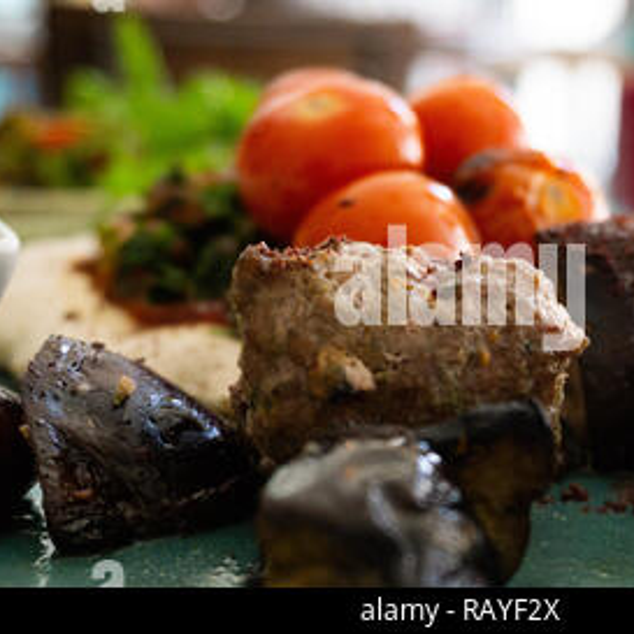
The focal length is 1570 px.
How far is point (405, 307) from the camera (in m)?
0.234
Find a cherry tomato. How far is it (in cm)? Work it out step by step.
Position in the image: (393, 210)
Edges: (312, 212), (470, 217)
Span in the image = sqrt((470 - 312)**2 + (217 - 212)**2) = 158 px
Real span ~ 3.0 cm
Depth = focal length * real span / span in the image = 1570 * 3.0 / 158 = 29.8 cm
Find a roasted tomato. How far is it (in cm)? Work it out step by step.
Position in the image: (321, 147)
Edges: (240, 189), (407, 105)
Span in the image = sqrt((407 - 240)**2 + (189 - 105)**2) = 187 px
Real span ~ 3.9 cm
Depth = focal length * real span / span in the image = 1570 * 3.9 / 187 = 32.7 cm
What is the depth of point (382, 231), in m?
0.291
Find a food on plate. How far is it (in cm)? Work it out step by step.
Position in the image: (388, 337)
Edges: (245, 347), (579, 328)
Span in the image = sqrt((579 - 245)**2 + (347 - 328)**2) = 335 px
Real span ~ 5.0 cm
Depth = focal length * real span / span in the image = 1570 * 5.0 / 335 = 23.4 cm
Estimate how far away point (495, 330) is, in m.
0.234
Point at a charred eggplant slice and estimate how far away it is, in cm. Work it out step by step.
Position in the image: (368, 521)
Edges: (261, 509), (481, 532)
Span in the image = sqrt((481 - 261)**2 + (532 - 509)**2) = 221 px
Real span ~ 2.9 cm
Depth = focal length * real span / span in the image = 1570 * 2.9 / 221 = 20.6 cm
